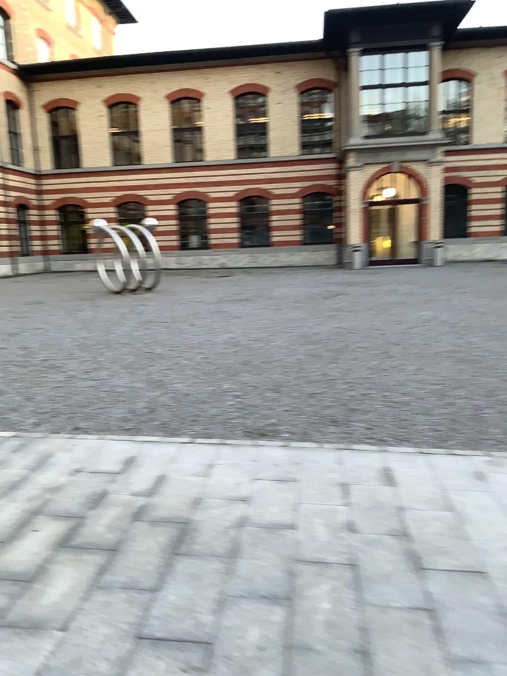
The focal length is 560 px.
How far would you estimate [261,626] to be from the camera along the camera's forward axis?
2.26 meters

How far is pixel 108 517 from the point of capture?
312 centimetres

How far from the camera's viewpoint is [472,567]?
2.64 meters

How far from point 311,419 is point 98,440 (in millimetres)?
1770

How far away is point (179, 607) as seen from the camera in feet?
7.78

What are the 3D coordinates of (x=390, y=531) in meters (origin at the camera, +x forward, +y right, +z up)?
(2.97, 0.73, -1.06)

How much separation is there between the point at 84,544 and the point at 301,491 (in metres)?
1.31

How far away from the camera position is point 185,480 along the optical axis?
361 cm

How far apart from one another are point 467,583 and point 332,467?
139 cm

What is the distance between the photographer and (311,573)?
2.61m

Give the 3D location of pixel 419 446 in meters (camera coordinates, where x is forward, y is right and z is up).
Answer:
(4.26, 1.27, -0.88)

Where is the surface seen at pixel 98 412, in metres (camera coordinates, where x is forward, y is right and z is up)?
(4.97, -1.37, -0.72)

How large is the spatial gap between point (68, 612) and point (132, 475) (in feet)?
4.45

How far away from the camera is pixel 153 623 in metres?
2.27

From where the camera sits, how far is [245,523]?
3072 millimetres

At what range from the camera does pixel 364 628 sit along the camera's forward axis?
7.33 feet
